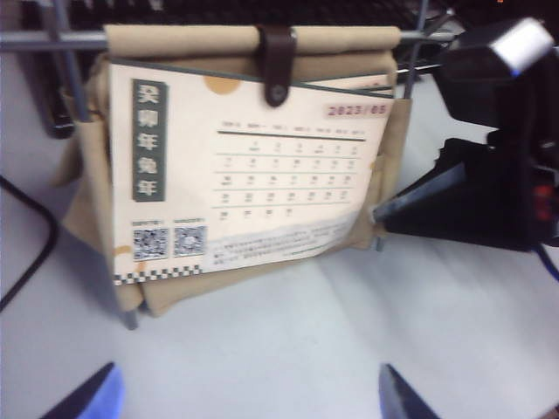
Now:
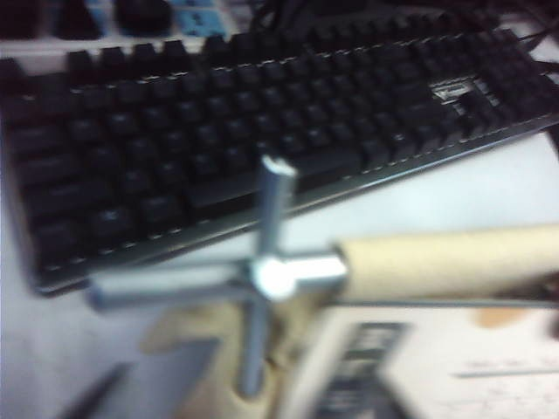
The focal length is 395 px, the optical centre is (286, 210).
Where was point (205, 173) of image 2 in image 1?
hidden
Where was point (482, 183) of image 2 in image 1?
hidden
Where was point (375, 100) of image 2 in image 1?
hidden
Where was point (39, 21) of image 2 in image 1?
out of view
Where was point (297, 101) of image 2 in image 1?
hidden
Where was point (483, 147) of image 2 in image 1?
hidden
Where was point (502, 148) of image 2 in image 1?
hidden
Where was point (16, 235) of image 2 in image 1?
[40, 109]
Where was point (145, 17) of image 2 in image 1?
out of view
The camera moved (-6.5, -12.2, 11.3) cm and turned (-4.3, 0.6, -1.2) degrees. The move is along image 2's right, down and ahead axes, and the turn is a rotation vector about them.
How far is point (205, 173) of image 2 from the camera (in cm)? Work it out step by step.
Match in image 1: hidden, so can't triangulate
Estimated depth ≈ 20.6 cm
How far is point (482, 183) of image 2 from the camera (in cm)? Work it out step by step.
Match in image 1: hidden, so can't triangulate
Estimated depth ≈ 31.0 cm
